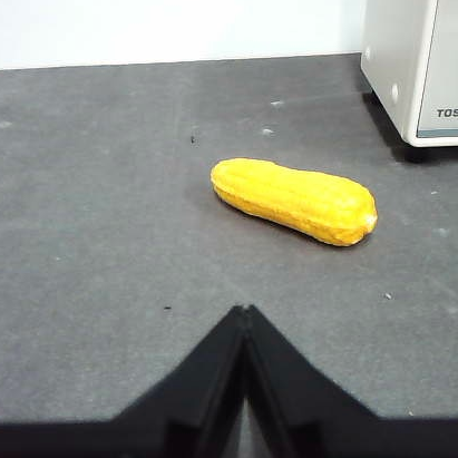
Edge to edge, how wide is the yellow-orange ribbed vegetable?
0.039 metres
